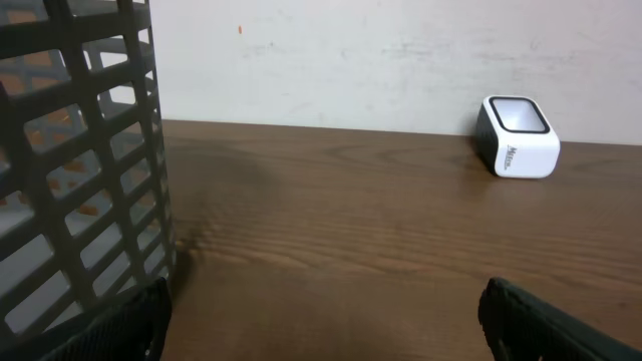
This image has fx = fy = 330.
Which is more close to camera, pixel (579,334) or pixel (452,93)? The nearer to the camera, of pixel (579,334) and pixel (452,93), is pixel (579,334).
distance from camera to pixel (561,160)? From the lens, pixel (561,160) is about 52.4 centimeters away.
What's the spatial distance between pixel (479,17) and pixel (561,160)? Straight-line distance, pixel (479,17) to pixel (561,160): 26.4 centimeters.
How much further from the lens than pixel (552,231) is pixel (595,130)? How much farther pixel (595,130) is than pixel (552,231) from the camera: 20.6 centimeters.
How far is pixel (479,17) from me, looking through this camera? From the viewpoint of this photo, pixel (479,17) is 49.8 centimeters away.
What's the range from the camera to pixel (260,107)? Pixel (260,107) appears at a camera distance of 60.7 centimeters.
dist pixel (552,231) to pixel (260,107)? The direct distance between pixel (552,231) and pixel (260,107) works out to 48.9 centimeters.
